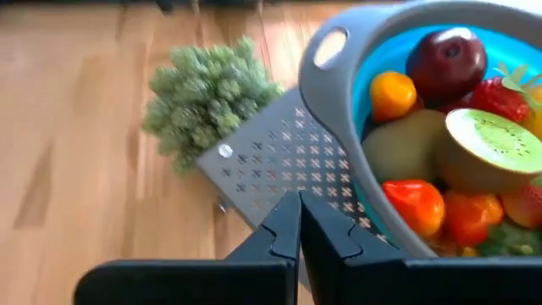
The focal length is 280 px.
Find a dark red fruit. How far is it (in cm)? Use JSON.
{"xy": [446, 62], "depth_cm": 16.4}
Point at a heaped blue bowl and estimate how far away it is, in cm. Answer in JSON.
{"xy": [384, 29], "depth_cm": 16.5}
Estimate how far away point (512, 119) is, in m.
0.152
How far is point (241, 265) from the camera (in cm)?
3.5
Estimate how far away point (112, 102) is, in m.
0.365
